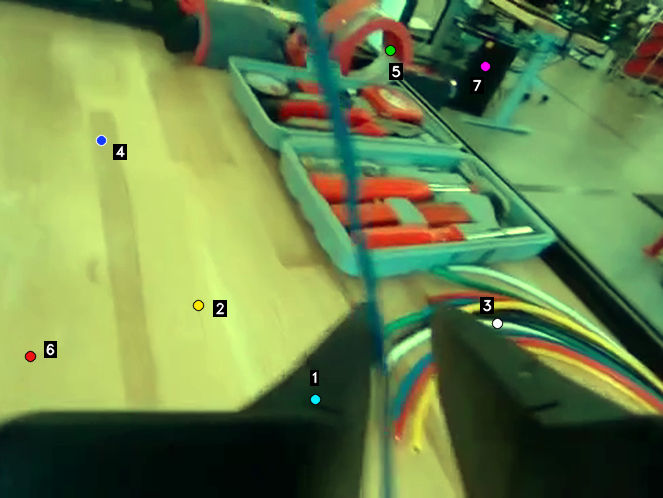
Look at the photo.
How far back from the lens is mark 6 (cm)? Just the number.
17.7
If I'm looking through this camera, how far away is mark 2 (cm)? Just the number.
21.9
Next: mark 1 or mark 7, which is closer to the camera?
mark 1
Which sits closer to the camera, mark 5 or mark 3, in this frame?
mark 3
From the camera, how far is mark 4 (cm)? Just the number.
28.7
